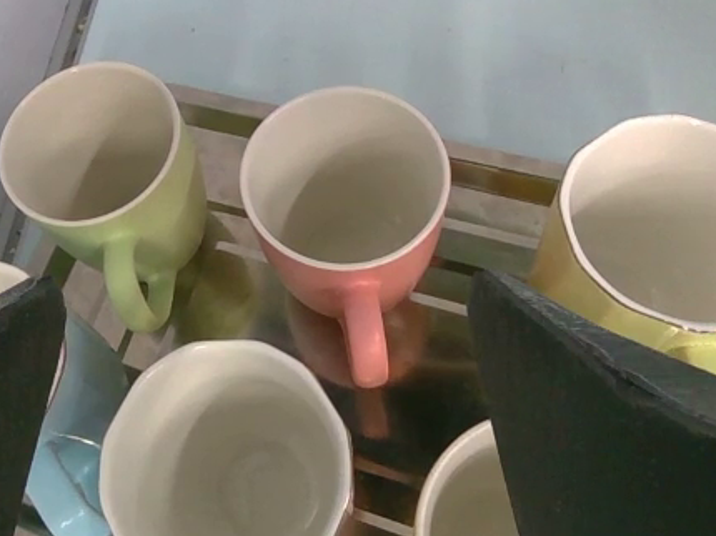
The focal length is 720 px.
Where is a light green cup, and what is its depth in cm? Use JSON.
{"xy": [100, 167], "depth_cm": 36.8}
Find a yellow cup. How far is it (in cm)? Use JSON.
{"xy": [678, 257], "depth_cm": 29.9}
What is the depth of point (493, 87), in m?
0.408
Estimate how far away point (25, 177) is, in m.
0.318
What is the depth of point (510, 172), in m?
0.376
